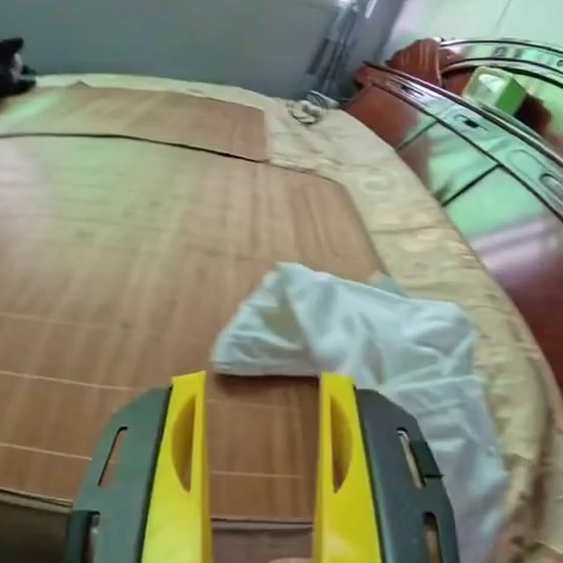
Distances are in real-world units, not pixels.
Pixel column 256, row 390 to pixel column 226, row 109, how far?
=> About 130.3cm.
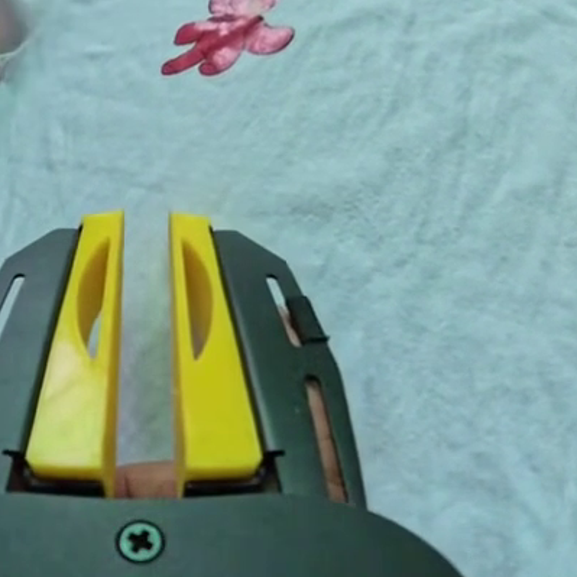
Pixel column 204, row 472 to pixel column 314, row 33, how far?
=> About 25.6cm.
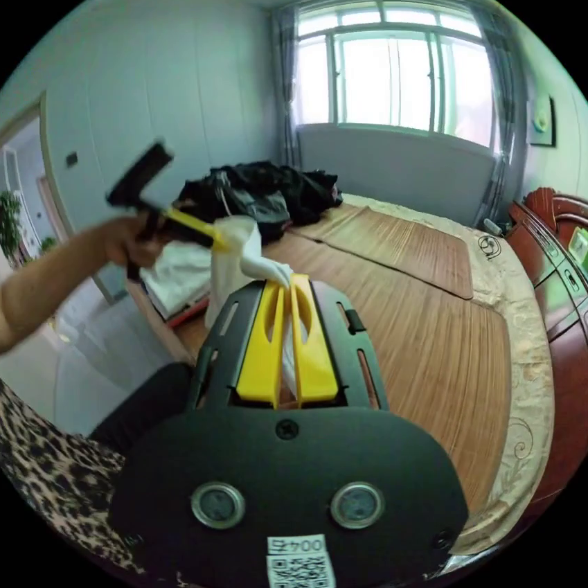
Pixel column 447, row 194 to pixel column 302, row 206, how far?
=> About 191.3cm.
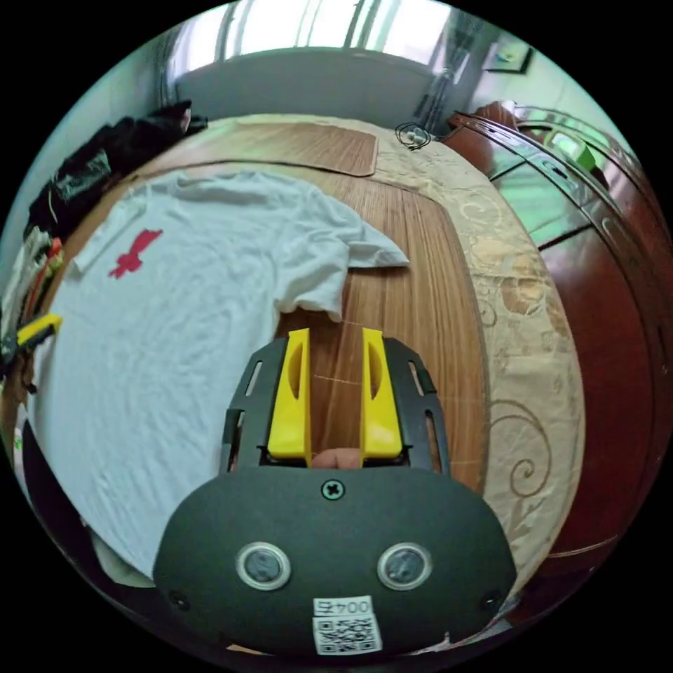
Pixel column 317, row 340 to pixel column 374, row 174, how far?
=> About 51.8cm.
